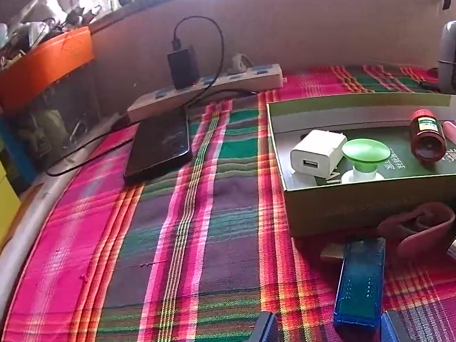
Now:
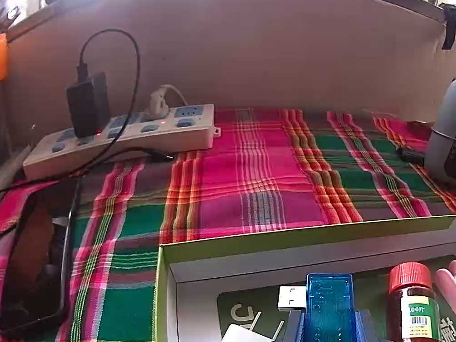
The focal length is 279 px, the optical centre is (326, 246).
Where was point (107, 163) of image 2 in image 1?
[205, 101]
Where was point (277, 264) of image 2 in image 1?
[337, 119]
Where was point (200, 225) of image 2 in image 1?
hidden
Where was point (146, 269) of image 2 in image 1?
[251, 133]
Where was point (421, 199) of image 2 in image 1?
hidden
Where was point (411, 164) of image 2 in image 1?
[430, 91]
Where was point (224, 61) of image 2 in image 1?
[281, 35]
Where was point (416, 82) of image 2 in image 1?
[429, 37]
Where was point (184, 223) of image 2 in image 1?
hidden
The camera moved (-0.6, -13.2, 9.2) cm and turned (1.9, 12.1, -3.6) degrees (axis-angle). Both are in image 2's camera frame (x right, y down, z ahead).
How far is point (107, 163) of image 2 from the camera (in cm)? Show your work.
Same point in image 1: (205, 101)
Lens distortion: too large to triangulate
Depth ≈ 21.7 cm
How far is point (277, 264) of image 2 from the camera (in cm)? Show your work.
Same point in image 1: (337, 119)
Lens distortion: too large to triangulate
Depth ≈ 17.0 cm
